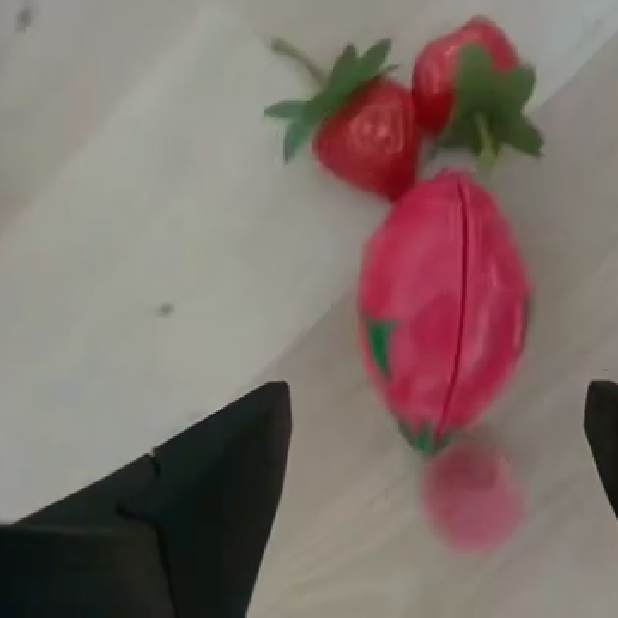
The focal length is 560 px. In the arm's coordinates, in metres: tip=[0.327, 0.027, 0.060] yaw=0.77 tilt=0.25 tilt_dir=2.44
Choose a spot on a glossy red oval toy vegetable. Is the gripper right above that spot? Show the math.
Glossy red oval toy vegetable: at (443, 309)
Where the gripper would land: (436, 381)
Error right in the image: about 0.002 m
Error up in the image: about 0.018 m
Image right, in the arm's axes = (cos(yaw), sin(yaw)) = (cos(0.77), sin(0.77)) = (0.718, 0.696)
Image up, in the arm's axes = (-sin(yaw), cos(yaw)) = (-0.696, 0.718)
Move = error right * image right + error up * image up = 0.002 * (0.718, 0.696) + 0.018 * (-0.696, 0.718) = (-0.011, 0.014) m
New position = tip + move = (0.327, 0.027) + (-0.011, 0.014) = (0.316, 0.041) m
Length of the move = sqrt((-0.011)^2 + 0.014^2) = 0.018 m
Lined up (within 0.02 m)? 0.018 < 0.02, so yes
